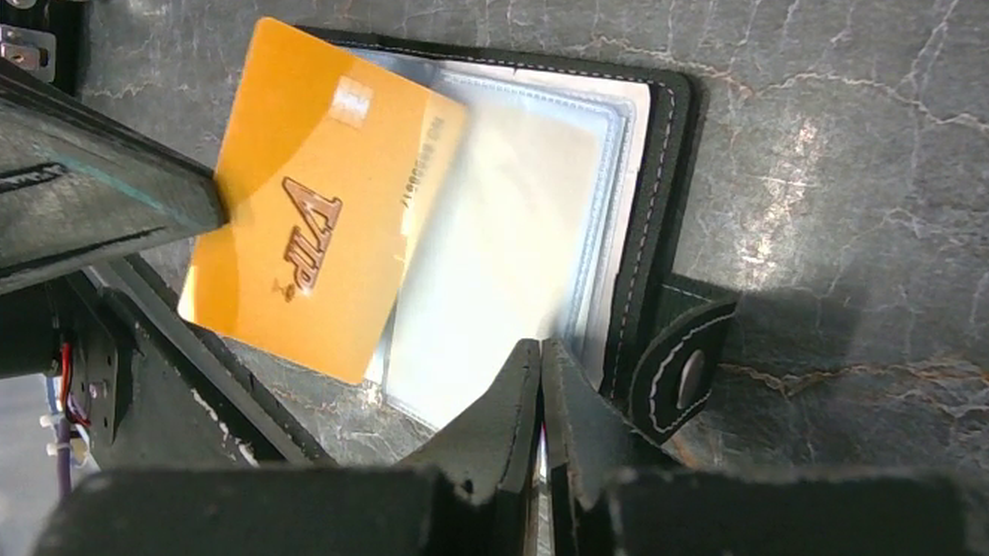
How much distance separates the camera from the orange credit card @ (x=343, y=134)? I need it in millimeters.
159 millimeters
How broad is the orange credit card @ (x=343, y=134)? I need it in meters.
0.052 meters
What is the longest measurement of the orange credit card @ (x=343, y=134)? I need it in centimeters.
8.2 centimeters
